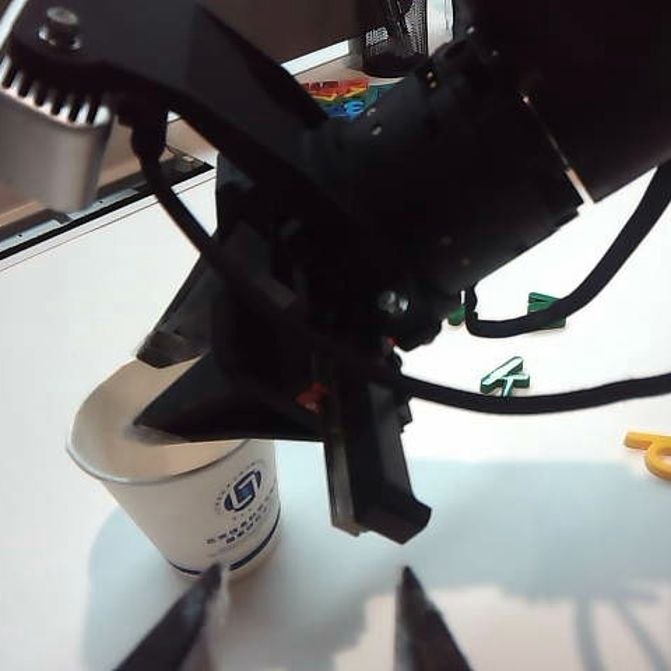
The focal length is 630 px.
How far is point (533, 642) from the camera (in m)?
0.24
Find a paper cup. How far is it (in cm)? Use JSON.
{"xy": [201, 499], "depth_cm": 22.5}
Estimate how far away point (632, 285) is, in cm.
40.8
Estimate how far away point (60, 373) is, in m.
0.39
